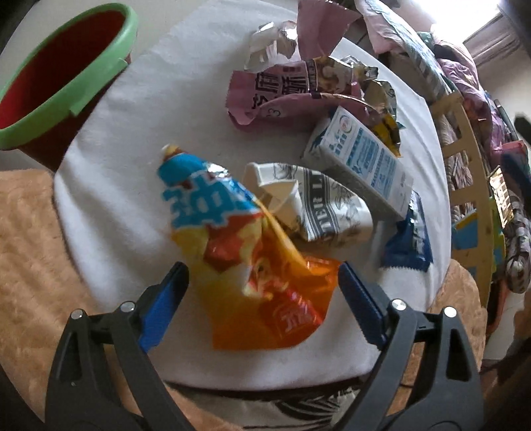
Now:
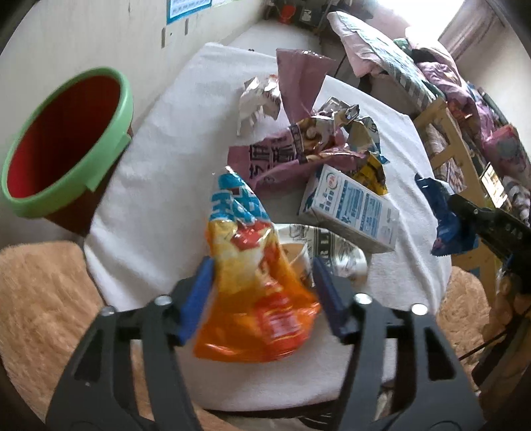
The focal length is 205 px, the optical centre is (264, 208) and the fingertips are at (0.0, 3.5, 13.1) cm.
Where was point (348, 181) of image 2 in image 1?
[364, 130]
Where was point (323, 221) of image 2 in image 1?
[330, 167]
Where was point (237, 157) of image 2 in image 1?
[241, 83]
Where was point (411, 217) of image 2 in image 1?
[421, 193]
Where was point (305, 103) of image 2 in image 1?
[323, 47]
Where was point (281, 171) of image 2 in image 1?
[290, 102]
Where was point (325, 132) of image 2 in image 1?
[342, 77]
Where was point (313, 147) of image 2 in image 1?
[328, 89]
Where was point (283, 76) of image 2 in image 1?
[302, 20]
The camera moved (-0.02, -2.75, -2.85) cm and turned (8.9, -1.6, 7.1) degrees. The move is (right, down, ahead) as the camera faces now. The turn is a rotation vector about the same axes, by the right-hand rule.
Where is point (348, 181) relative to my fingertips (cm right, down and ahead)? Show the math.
In image 1: (364, 130)
Lens distortion: too large to triangulate
Estimated depth ~ 18.8 cm
Right of the camera ~ 8.3 cm
Down from the camera ~ -2.6 cm
Offset = (right, down, depth) - fingertips = (8.3, -2.6, 18.8) - (0.0, 3.5, 13.1) = (8.3, -6.1, 5.7) cm
Between the fingers? no
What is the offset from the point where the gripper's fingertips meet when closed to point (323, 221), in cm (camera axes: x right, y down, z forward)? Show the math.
In image 1: (330, 167)
Lens distortion: too large to triangulate
Estimated depth ~ 17.9 cm
Right of the camera ~ 5.3 cm
Down from the camera ~ 1.2 cm
Offset = (right, down, depth) - fingertips = (5.3, 1.2, 17.9) - (0.0, 3.5, 13.1) = (5.3, -2.3, 4.8) cm
Between the fingers? no
